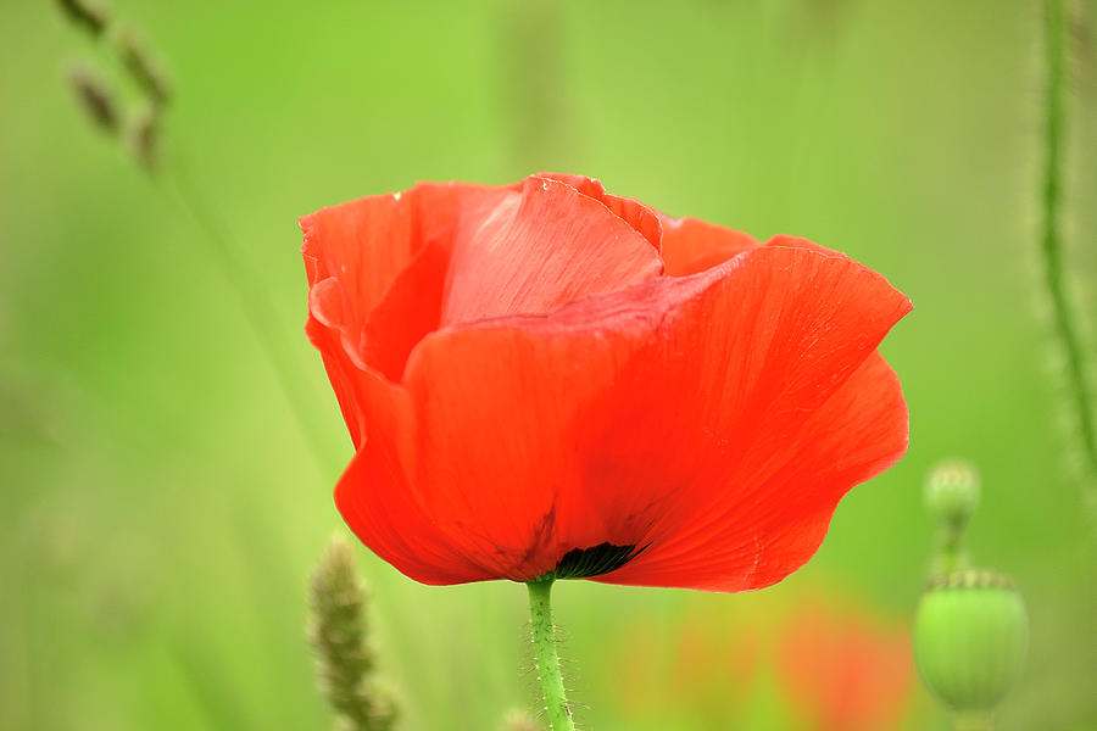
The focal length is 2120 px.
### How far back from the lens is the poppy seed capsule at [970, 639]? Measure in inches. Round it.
10 inches.

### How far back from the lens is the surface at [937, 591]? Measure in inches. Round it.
11 inches.

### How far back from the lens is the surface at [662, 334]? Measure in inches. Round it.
10 inches.

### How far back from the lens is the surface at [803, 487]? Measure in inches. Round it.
10 inches.

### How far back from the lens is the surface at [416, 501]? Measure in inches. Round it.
10 inches.

